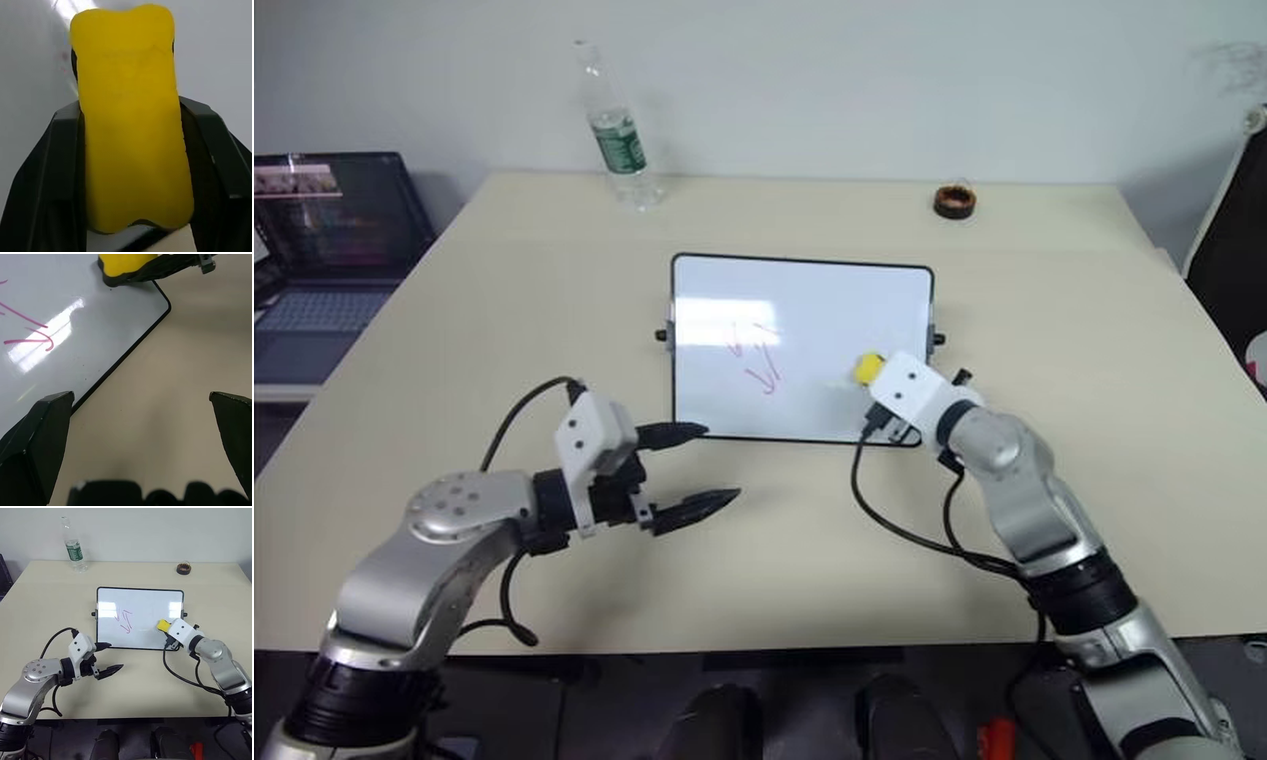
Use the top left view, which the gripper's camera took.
| physical length of the yellow eraser at pixel (126, 75) | 58 millimetres. |
| width (the yellow eraser at pixel (126, 75)) | 25 millimetres. |
| depth at the yellow eraser at pixel (126, 75) | 85 millimetres. |
